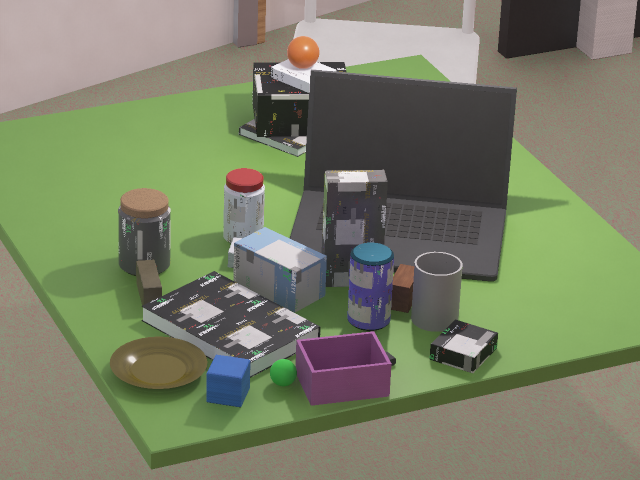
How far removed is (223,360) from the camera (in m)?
3.419

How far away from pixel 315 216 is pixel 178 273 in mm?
280

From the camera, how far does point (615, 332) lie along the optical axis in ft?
11.893

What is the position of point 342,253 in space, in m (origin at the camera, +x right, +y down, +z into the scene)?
(0.035, 0.021, 3.685)

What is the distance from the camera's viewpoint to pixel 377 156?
154.75 inches

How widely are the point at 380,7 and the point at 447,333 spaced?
3.466 meters

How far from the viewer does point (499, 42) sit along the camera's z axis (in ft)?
21.818

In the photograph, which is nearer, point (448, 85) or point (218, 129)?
point (448, 85)

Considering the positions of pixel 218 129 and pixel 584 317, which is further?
pixel 218 129

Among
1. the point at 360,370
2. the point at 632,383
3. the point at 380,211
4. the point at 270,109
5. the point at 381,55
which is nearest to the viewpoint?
the point at 360,370

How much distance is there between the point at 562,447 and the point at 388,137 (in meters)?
1.271

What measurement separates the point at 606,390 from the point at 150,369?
1.899 m

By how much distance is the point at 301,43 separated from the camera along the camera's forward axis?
13.451ft

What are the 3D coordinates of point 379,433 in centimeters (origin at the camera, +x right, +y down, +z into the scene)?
(12.5, 40.8, 498.4)

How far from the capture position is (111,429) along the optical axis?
4962 mm

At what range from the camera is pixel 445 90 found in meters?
3.880

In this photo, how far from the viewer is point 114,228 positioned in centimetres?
385.3
